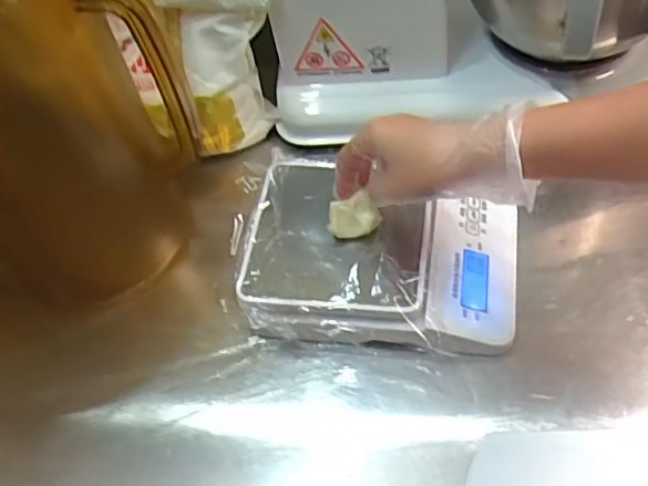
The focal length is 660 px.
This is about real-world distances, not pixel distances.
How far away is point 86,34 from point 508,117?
0.304 m

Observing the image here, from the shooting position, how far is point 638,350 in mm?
507

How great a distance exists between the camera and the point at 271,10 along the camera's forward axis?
620 millimetres

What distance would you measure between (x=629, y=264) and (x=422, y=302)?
8.13 inches

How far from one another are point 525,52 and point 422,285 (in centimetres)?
28.5

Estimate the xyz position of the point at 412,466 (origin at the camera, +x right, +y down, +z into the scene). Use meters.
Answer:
(0.065, 0.165, 0.471)

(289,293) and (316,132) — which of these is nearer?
(289,293)

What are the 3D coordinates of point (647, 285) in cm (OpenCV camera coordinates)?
(27.8, 3.6, 54.3)

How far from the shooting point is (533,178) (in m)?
0.433

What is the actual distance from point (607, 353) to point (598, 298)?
0.052m

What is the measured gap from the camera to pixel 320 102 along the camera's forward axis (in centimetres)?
67.9

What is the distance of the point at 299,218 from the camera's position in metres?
0.565

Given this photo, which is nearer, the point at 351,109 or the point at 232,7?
the point at 232,7

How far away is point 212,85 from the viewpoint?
636 mm

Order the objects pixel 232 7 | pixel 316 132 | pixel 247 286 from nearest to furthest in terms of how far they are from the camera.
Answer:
pixel 247 286 → pixel 232 7 → pixel 316 132

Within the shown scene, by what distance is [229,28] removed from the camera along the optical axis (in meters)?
0.611

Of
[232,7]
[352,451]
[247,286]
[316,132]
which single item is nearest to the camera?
[352,451]

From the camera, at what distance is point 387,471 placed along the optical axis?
0.470 meters

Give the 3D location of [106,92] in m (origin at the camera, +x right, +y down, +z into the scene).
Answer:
(-0.163, -0.113, 0.523)

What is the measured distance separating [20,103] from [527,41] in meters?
0.435

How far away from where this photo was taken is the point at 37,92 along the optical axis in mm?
498

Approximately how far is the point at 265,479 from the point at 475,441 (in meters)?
0.158

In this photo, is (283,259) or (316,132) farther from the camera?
(316,132)
